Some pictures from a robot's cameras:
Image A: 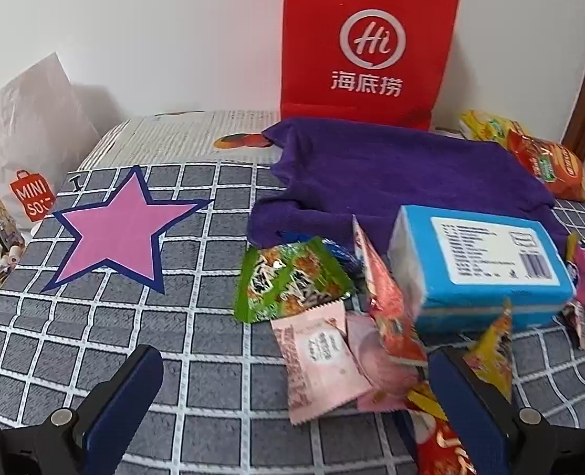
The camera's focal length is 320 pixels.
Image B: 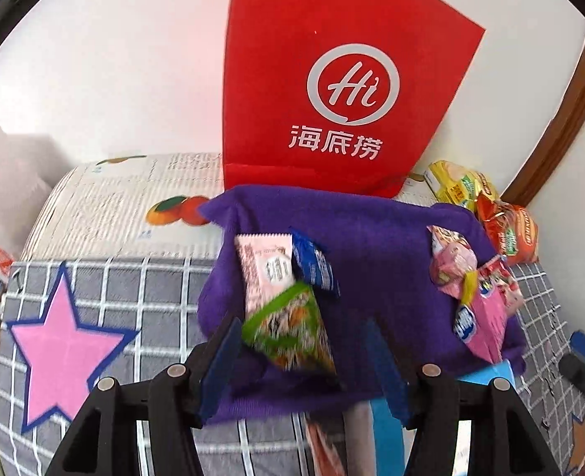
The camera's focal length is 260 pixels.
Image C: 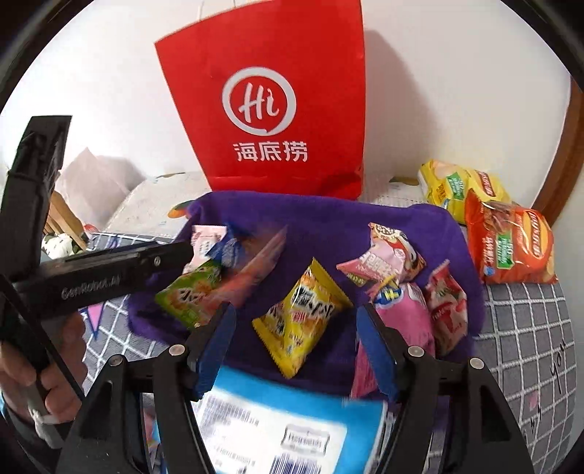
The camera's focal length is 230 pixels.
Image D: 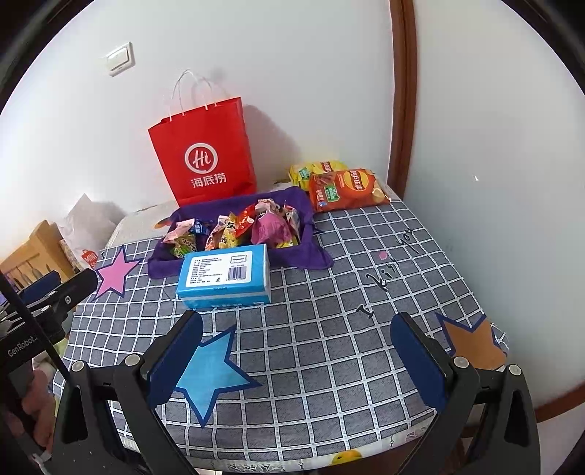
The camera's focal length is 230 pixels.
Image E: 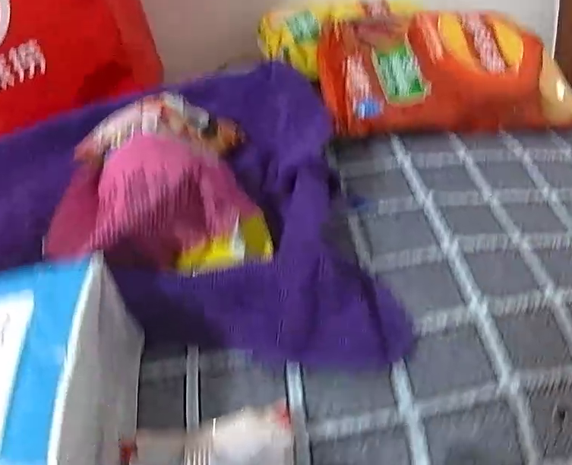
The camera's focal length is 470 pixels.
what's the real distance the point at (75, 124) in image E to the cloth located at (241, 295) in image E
9.5 inches
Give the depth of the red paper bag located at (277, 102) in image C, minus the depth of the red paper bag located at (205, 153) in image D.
-10.7 inches
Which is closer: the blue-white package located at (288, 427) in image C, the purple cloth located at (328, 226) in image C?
the blue-white package
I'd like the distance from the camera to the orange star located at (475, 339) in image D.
10.3 inches
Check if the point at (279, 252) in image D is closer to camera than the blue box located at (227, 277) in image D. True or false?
false
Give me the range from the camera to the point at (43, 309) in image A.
8.3 inches
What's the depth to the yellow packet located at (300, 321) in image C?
6.5 inches
